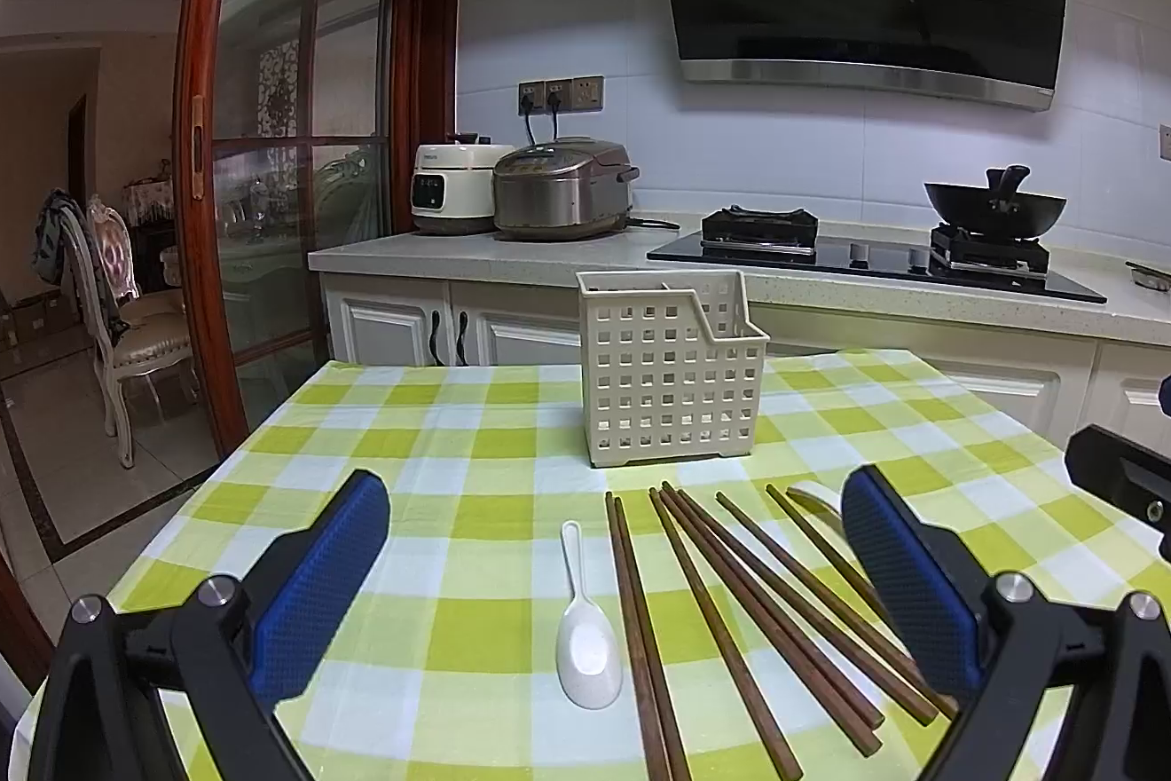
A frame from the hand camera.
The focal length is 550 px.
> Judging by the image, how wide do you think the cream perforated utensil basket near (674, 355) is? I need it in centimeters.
14.4 centimeters
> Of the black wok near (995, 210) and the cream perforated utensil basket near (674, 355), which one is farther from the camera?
The black wok
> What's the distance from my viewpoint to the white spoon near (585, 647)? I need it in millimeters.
235 millimeters
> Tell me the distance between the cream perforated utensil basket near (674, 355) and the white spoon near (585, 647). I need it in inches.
9.3 inches
